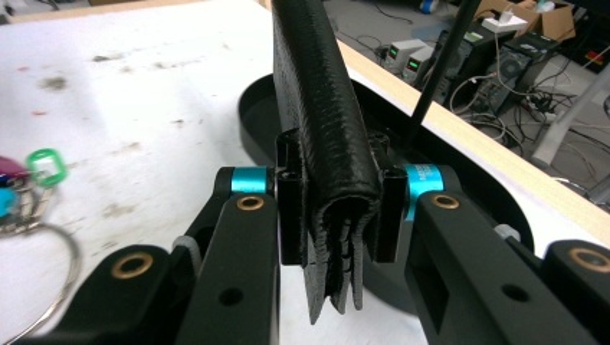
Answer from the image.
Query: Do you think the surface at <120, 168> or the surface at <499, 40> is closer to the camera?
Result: The surface at <120, 168>.
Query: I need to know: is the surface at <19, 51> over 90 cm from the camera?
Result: No.
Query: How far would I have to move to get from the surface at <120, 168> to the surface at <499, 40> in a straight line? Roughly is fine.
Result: 164 cm.
